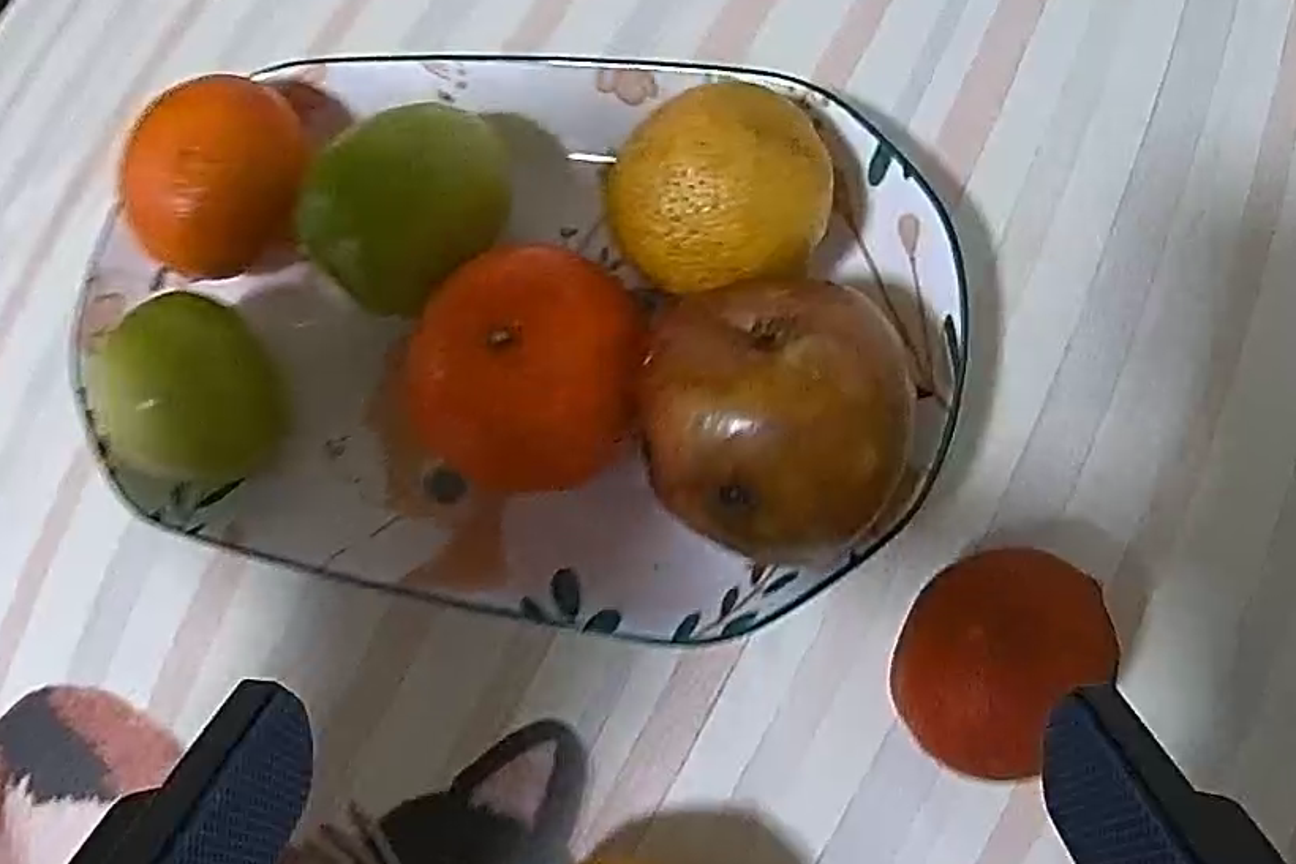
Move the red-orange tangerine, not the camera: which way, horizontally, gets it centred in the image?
left
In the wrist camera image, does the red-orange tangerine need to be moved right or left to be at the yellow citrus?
left
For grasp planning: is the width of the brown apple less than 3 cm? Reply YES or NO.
NO
